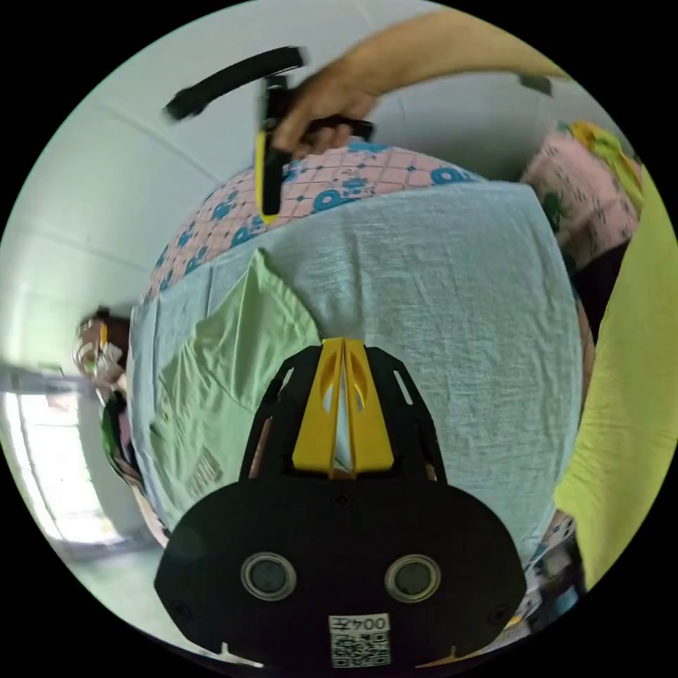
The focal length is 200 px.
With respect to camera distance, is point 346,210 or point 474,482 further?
point 346,210

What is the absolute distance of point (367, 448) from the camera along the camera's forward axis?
65 millimetres

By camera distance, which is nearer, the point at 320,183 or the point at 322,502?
the point at 322,502

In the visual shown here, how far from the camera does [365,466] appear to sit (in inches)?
2.37

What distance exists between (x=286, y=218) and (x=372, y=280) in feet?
0.867

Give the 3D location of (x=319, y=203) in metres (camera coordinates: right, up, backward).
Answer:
(-0.049, 0.298, -0.353)

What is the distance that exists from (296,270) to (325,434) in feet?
1.075

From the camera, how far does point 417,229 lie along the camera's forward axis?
0.270 m

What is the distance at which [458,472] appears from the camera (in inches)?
8.53

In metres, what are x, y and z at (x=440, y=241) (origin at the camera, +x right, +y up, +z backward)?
(0.147, 0.158, -0.256)

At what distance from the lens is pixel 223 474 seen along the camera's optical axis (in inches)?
13.77

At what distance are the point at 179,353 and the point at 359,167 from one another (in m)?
0.641

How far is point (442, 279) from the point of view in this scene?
252mm

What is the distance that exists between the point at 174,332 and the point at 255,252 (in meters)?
0.380

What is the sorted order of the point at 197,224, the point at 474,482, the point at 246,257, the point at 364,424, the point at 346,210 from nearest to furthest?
1. the point at 364,424
2. the point at 474,482
3. the point at 346,210
4. the point at 246,257
5. the point at 197,224

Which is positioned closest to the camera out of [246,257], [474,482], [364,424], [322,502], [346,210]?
[322,502]

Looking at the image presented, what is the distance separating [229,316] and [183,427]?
1.152ft

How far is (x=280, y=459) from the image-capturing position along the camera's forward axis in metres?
0.060

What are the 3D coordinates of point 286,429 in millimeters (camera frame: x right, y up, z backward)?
(-21, -31, -70)

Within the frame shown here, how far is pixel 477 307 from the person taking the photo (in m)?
0.232

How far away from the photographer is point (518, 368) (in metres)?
0.205

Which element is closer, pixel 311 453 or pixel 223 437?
pixel 311 453

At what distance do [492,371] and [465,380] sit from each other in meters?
0.041
